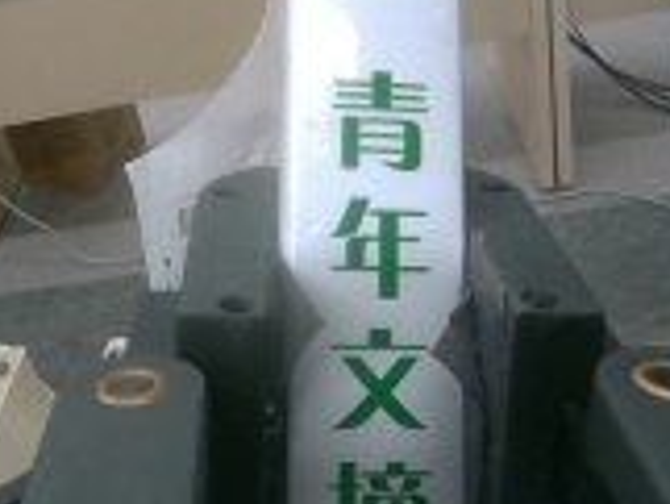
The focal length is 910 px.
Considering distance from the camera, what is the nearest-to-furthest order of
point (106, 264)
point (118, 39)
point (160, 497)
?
point (160, 497) → point (118, 39) → point (106, 264)

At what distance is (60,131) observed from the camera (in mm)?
1885

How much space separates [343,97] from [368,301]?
0.020 meters

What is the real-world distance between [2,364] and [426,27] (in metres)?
0.275

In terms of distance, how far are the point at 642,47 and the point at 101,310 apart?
4.147ft

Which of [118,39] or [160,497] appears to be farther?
[118,39]

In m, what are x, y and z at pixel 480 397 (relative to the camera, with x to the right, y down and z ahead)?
(0.013, 0.013, 0.088)

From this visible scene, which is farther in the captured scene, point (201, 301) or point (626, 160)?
point (626, 160)

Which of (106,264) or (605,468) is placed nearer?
(605,468)

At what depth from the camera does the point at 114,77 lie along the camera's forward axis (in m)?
1.534

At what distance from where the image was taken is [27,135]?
1902 mm

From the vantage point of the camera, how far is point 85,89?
154.9 cm

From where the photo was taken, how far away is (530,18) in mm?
1526

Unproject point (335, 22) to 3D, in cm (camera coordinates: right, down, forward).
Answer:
(0.0, -2.4, 9.2)

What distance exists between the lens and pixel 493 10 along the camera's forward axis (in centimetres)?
150.7

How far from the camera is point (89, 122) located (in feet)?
6.180

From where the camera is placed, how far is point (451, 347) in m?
0.088

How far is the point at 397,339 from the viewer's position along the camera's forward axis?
88 mm

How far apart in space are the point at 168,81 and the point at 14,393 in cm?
129.4

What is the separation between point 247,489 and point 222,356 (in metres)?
0.012

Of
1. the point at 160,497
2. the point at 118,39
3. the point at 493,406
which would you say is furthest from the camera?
the point at 118,39

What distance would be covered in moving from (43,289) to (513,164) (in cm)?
94.9

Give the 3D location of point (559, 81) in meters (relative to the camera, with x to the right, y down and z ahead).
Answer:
(0.393, -0.303, 1.608)
